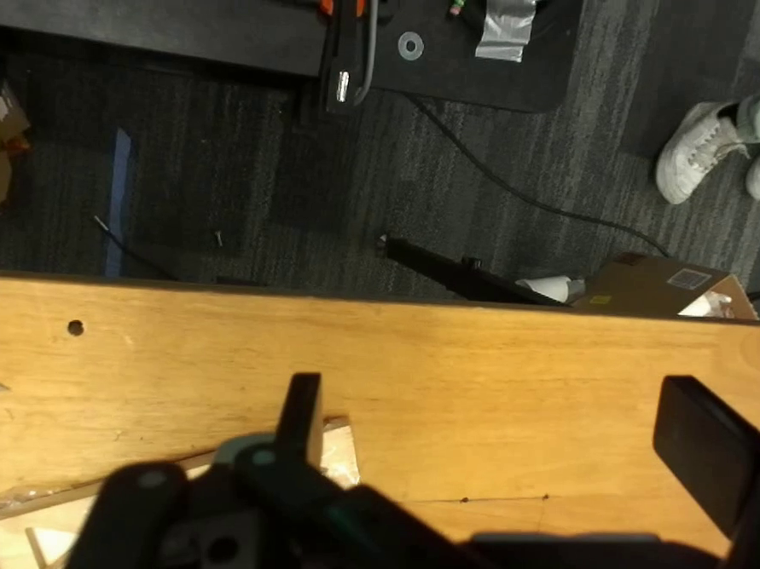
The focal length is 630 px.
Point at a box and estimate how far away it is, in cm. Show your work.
Pixel: (646, 286)
Edges: (586, 281), (745, 291)
Size in pixels = sqrt((745 - 586)^2 + (291 - 281)^2) = 159 px
Actual size: about 34.9 cm
Depth = focal length * actual size / size in pixels = 630 * 34.9 / 159 = 138.3 cm
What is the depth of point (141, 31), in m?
0.391
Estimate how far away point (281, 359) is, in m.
0.387
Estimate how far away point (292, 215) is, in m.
1.265
